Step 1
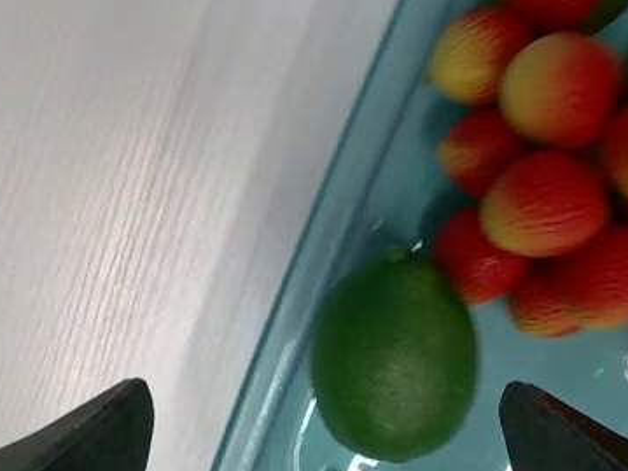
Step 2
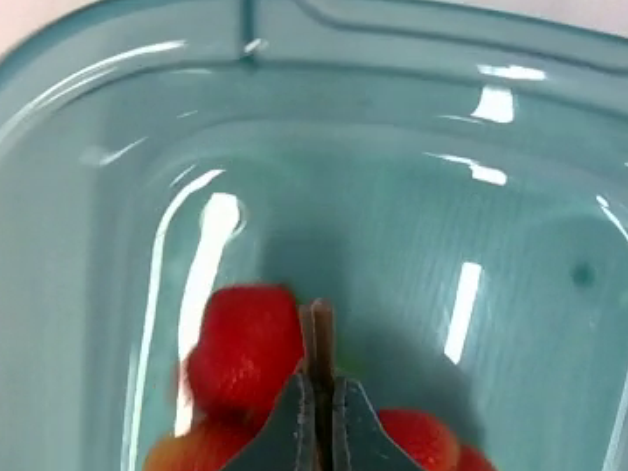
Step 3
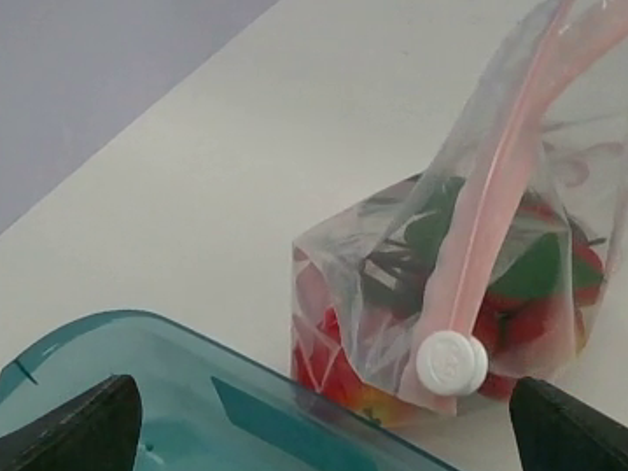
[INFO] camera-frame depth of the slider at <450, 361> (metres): 0.180
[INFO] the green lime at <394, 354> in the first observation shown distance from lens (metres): 0.244
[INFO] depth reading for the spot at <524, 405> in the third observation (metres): 0.144
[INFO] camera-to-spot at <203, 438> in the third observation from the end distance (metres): 0.310
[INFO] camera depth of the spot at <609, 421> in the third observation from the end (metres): 0.316
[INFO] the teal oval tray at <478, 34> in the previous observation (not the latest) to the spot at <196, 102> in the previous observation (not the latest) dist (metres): 0.099
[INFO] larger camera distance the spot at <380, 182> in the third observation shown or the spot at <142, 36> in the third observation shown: spot at <142, 36> in the third observation shown
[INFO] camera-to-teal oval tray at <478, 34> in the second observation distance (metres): 0.237
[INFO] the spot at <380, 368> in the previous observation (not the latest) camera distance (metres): 0.257
